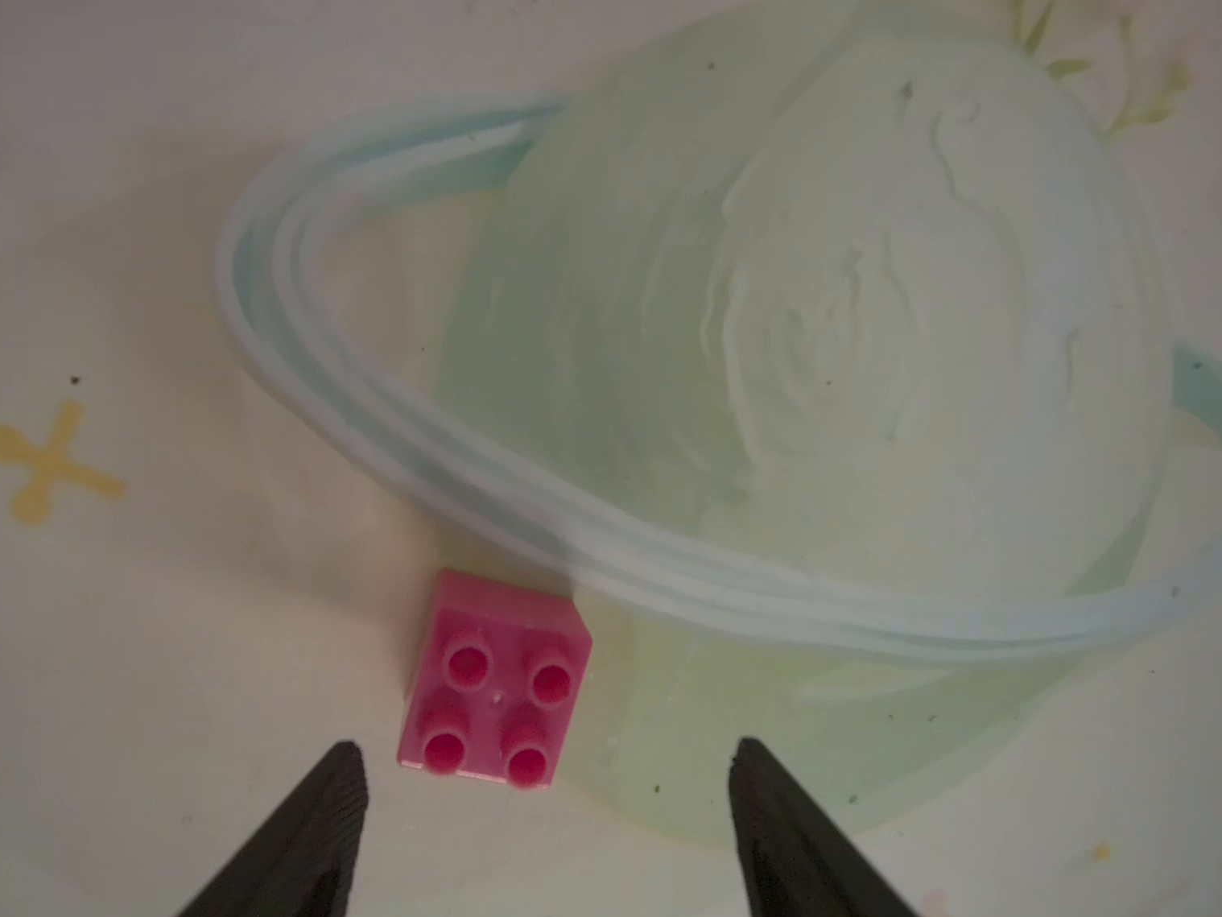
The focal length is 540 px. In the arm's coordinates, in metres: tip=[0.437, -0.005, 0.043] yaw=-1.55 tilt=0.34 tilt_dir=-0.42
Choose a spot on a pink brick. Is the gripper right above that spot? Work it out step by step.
Pink brick: at (495, 681)
Where the gripper would land: (545, 732)
Gap right in the picture ≈ -0.009 m
Gap up in the picture ≈ 0.009 m
Picture right, in the arm's axes = (cos(yaw), sin(yaw)) = (cos(-1.55), sin(-1.55)) = (0.021, -1.000)
Picture up, in the arm's axes = (-sin(yaw), cos(yaw)) = (1.000, 0.021)
Move = gap right × picture right + gap up × picture up = -0.009 × (0.021, -1.000) + 0.009 × (1.000, 0.021) = (0.009, 0.009) m
New position = tip + move = (0.437, -0.005) + (0.009, 0.009) = (0.446, 0.004) m
Length of the move = √(0.009² + 0.009²) = 0.013 m
Lined up (within 0.02 m)? 0.013 < 0.02, so yes
